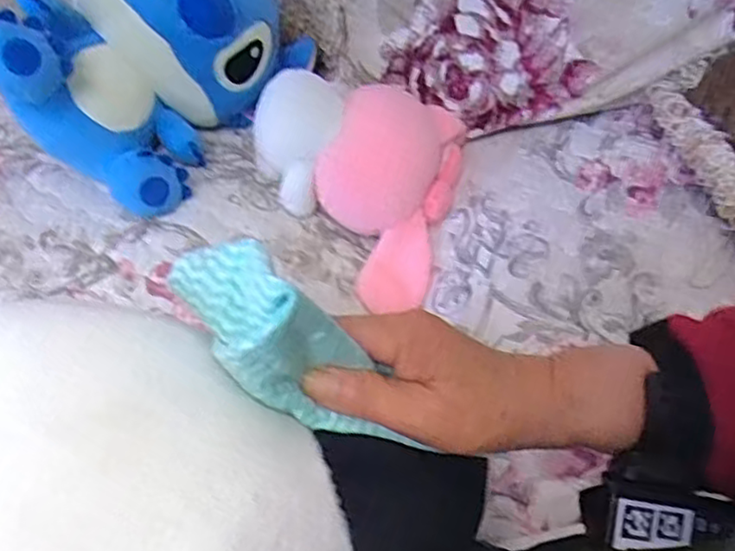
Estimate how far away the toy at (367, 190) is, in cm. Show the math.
Edges: (374, 84), (374, 313)
Real span ~ 24.9 cm
Apparent span = 313 - 84 = 229 px
Focal length ~ 680 px
Depth = focal length * real span / apparent span = 680 * 24.9 / 229 = 73.9 cm
